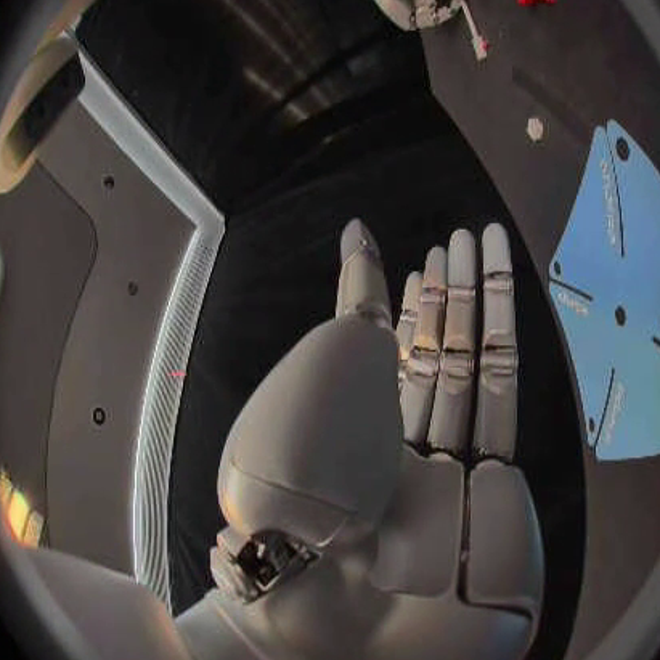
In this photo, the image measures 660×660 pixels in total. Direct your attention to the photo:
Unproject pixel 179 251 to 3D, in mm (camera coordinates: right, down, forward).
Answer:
(-982, -385, 1193)

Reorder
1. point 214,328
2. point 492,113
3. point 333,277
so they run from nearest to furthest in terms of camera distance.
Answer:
point 492,113 < point 333,277 < point 214,328

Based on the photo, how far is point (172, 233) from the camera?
1.158m

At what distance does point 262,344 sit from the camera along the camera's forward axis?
0.871m

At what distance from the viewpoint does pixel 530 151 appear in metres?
0.165

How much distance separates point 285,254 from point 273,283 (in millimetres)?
122

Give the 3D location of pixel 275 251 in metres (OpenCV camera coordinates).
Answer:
(-0.269, -0.301, 1.018)

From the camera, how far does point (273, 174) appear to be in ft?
4.370

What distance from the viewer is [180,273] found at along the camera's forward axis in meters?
1.196

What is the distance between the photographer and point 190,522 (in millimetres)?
831

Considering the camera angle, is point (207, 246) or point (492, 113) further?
point (207, 246)

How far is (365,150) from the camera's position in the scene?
0.923 meters

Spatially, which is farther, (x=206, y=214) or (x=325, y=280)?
(x=206, y=214)

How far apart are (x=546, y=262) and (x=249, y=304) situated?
1.043m

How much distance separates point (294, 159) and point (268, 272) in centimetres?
71.7

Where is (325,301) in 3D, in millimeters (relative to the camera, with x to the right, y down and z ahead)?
(-18, -82, 779)

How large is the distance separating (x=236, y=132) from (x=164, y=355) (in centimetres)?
117.6

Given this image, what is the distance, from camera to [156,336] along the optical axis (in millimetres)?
1075

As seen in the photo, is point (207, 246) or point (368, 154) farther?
point (207, 246)

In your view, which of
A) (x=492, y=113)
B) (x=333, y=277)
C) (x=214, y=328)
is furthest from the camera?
(x=214, y=328)

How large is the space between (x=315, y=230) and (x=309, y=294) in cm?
26.1

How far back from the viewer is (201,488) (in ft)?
2.752

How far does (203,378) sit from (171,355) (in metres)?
0.308
